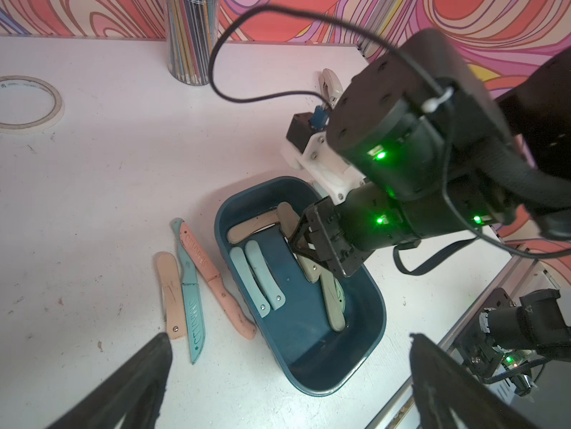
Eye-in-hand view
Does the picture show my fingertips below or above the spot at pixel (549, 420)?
above
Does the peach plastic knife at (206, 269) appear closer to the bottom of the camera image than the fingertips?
no
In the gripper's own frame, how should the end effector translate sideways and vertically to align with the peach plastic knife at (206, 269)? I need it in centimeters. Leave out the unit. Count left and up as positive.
[10.3, -11.4]
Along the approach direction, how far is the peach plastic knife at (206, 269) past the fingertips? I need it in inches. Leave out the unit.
7.2
